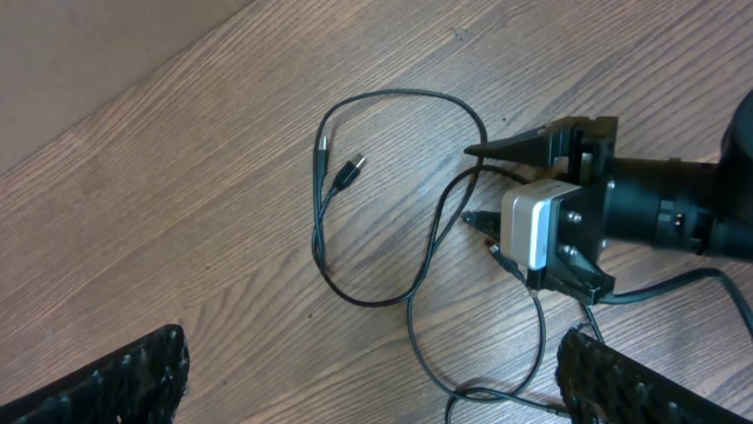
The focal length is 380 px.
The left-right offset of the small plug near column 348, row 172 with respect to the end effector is 2.8 centimeters to the left.
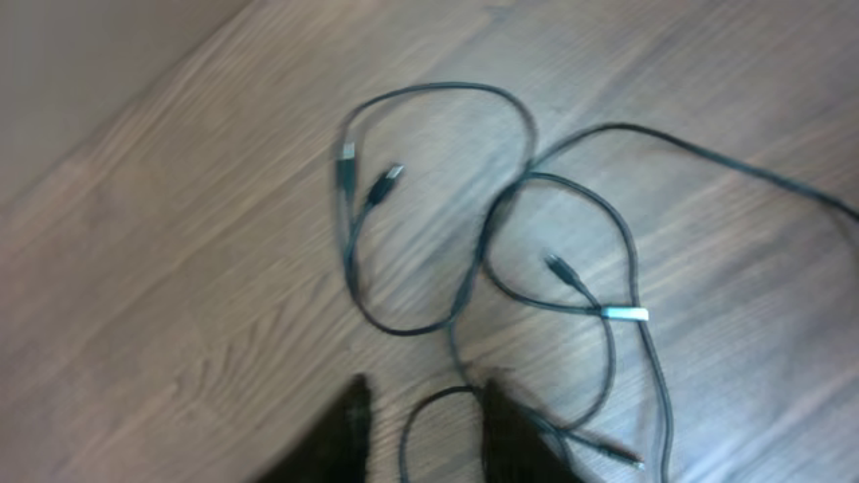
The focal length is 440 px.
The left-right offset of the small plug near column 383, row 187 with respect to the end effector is 4.1 centimeters to the left.
